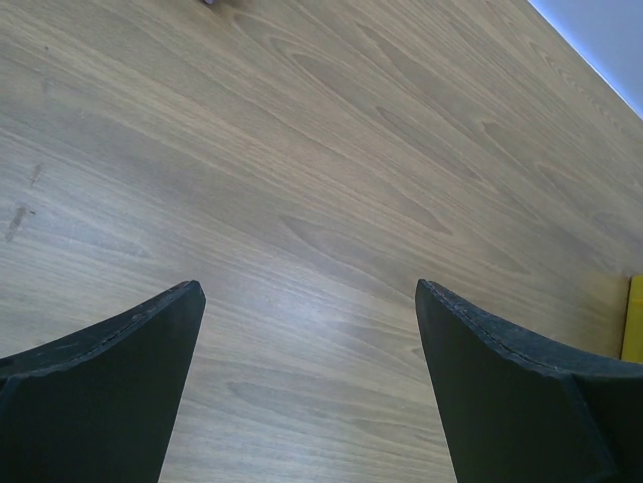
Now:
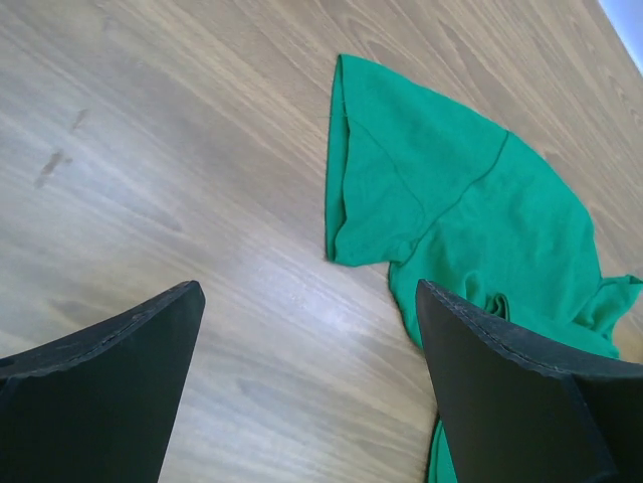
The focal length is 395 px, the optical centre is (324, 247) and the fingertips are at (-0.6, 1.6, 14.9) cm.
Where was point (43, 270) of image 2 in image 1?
[26, 314]
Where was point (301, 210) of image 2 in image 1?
[259, 218]
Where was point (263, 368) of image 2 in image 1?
[251, 369]
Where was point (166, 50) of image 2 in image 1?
[105, 98]
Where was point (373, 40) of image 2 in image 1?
[297, 53]
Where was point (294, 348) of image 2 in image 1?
[277, 346]
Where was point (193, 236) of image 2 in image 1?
[161, 260]
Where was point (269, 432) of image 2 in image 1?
[268, 427]
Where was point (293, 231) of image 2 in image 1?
[255, 239]
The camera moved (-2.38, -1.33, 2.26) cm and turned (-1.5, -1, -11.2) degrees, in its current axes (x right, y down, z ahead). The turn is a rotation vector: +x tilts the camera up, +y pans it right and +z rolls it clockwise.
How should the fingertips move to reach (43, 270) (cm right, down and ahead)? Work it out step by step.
Match in image 1: (26, 314)
Lens distortion: small
With the camera's turn undone = (26, 314) rotated by (1.5, 1, 11.2) degrees = (31, 245)
Shift in y = 245 - 270 = -25 px
Pixels from centre = 245 - 247 = -2 px
Depth = (focal length · move down - pixels from centre · move ahead) / shift = (395 · (-1.33) - (-2) · 2.26) / (-25) = (-525.35 - (-4.52)) / (-25) = -520.83 / (-25) = 20.8 cm
Right of the camera ≈ -15.0 cm
Down from the camera ≈ 1.2 cm
From the fingertips = (right, down, depth) - fingertips = (-15.0, 1.2, 20.8) - (-0.6, 1.6, 14.9) = (-14.4, -0.4, 5.9) cm
Would the fingertips close on that exact spot? no
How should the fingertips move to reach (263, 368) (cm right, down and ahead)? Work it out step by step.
Match in image 1: (251, 369)
Lens distortion: small
With the camera's turn undone = (251, 369) rotated by (1.5, 1, 11.2) degrees = (238, 342)
Shift in y = 342 - 368 = -26 px
Pixels from centre = 342 - 247 = 95 px
Depth = (focal length · move down - pixels from centre · move ahead) / shift = (395 · (-1.33) - 95 · 2.26) / (-26) = (-525.35 - 214.7) / (-26) = -740.05 / (-26) = 28.5 cm
Right of the camera = (x - centre x) · depth / focal length = (263 - 324) · 28.5 / 395 = -4.4 cm
Down from the camera = (y - centre y) · depth / focal length = (368 - 247) · 28.5 / 395 = 8.7 cm
From the fingertips = (right, down, depth) - fingertips = (-4.4, 8.7, 28.5) - (-0.6, 1.6, 14.9) = (-3.8, 7.1, 13.6) cm
Would the fingertips close on that exact spot? no
